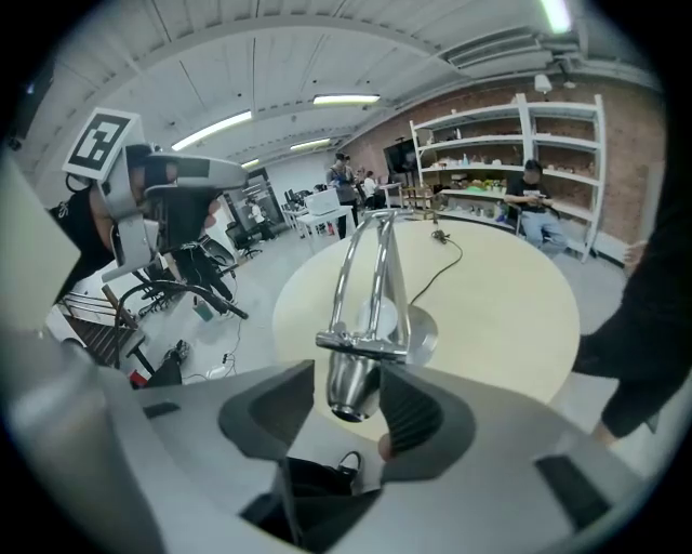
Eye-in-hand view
[request] Which of these is closer to the viewer: point (281, 340) or the counter near (486, 304)? Answer in a sentence.
[reply] In the depth comparison of point (281, 340) and the counter near (486, 304), the closer one is the counter near (486, 304).
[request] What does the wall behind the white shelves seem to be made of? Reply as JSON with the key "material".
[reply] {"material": "brick"}
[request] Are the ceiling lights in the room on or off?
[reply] They are on.
[request] Does point (351, 430) or point (280, 226) sit farther from the camera? Answer in a sentence.
[reply] Between point (351, 430) and point (280, 226), the one lying at greater depth is point (280, 226).
[request] For this image, determine the depth of point (386, 156). Tell me briefly.
[reply] Point (386, 156) has a depth from the camera of 343.3 centimeters.
[request] So how far away from us is point (289, 282) in this picture? Tell me briefly.
[reply] The image puts point (289, 282) at a depth of 62.7 centimeters.
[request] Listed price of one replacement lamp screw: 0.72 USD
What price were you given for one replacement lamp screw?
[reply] 0.72 USD
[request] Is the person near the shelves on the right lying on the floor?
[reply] No, they're seated.
